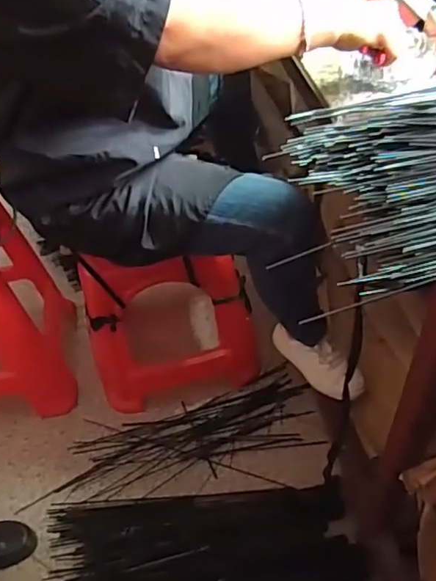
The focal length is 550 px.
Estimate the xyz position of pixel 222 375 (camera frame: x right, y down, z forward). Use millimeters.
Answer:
(13, 218, 1352)

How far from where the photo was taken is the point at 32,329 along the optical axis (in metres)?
1.307

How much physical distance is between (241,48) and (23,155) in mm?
424

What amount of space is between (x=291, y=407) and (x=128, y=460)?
1.377 feet

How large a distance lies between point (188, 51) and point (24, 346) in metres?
0.848

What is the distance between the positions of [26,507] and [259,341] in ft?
2.289

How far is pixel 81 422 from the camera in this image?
1.389m

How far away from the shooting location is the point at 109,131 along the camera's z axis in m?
0.870

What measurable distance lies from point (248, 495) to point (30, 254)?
2.746 feet

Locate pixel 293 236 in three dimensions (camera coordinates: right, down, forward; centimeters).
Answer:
(11.7, -7.8, 85.5)

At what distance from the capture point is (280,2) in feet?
2.270

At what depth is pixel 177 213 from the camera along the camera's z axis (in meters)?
0.899

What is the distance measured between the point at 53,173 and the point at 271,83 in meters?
0.917

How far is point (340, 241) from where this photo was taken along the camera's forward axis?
576 millimetres

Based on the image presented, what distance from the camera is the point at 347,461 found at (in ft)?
3.679

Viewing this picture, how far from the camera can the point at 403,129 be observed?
0.634 metres

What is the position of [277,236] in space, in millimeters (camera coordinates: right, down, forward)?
(93, -78, 850)

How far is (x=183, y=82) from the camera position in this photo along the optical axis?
975 millimetres
